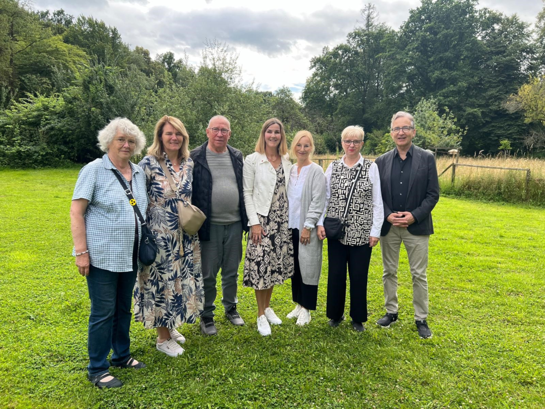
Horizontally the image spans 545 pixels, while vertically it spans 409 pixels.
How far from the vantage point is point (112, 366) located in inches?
112

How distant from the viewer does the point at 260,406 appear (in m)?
2.44

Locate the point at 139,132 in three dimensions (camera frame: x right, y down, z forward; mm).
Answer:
(-1136, -609, 2693)

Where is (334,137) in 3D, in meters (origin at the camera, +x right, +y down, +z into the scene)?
(7.37, -8.08, 37.88)

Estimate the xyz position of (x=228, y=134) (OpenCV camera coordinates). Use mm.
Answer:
(-470, -740, 3354)

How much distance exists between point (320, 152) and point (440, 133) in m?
14.6

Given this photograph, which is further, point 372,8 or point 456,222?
point 372,8

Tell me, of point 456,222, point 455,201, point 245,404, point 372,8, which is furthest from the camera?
point 372,8

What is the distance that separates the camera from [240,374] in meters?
2.79

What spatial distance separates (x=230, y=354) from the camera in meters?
3.06

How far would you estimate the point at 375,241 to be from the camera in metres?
3.32

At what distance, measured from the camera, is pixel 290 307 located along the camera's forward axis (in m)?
4.16

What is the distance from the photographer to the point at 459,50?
31.6 m

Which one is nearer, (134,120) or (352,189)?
(352,189)

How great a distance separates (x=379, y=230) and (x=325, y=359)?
54.6 inches

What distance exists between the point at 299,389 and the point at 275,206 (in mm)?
1705

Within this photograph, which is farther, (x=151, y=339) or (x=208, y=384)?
(x=151, y=339)

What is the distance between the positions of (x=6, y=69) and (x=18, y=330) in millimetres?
27181

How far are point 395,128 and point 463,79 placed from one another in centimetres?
3440

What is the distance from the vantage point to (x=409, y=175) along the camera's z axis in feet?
11.2

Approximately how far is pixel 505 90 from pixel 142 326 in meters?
37.3

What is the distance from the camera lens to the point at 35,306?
3.93 m

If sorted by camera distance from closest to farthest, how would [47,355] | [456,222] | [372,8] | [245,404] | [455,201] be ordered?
[245,404]
[47,355]
[456,222]
[455,201]
[372,8]
